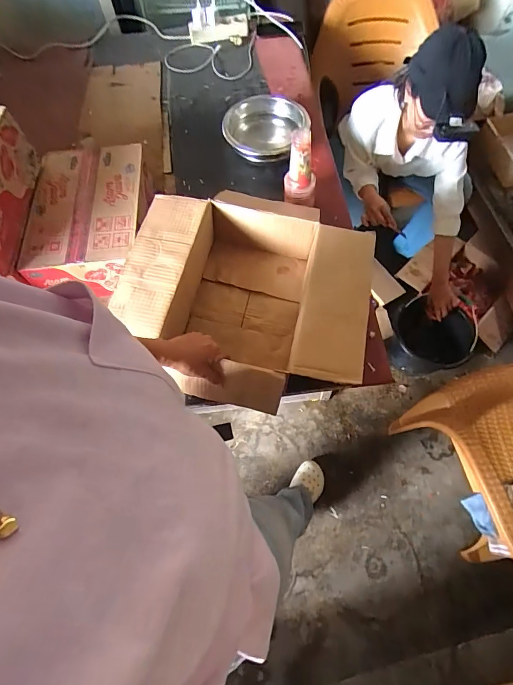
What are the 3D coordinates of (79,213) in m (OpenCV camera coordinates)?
(-0.374, -0.272, 0.786)

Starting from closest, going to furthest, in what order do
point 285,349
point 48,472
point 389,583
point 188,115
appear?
point 48,472, point 285,349, point 188,115, point 389,583

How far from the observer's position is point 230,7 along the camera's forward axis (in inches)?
49.48

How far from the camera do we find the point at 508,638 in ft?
2.887

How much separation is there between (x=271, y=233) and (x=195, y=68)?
74.0 cm

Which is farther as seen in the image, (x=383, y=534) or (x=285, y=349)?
(x=383, y=534)

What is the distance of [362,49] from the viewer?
148.5 cm

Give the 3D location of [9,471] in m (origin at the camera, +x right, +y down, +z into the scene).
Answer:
(-0.125, 0.065, 0.189)

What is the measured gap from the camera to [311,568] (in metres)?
1.208

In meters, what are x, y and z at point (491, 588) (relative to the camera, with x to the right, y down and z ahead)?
(0.708, 0.742, 1.125)

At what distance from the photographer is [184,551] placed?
226 mm

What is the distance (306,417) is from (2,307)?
1.266 metres

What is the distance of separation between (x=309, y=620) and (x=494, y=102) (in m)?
1.901

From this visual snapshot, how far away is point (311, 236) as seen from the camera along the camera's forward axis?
78.2 cm

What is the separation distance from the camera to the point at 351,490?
1309 mm

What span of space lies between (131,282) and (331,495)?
102.0 centimetres

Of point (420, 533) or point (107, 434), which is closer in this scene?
point (107, 434)

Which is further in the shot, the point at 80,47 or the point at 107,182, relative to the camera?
the point at 80,47

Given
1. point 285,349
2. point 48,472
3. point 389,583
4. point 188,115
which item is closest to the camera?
point 48,472

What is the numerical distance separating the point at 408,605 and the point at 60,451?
1.358 m

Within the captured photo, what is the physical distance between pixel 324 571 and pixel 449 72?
1.465 m

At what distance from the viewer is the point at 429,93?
39.83 inches

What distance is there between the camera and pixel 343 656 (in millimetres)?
1122
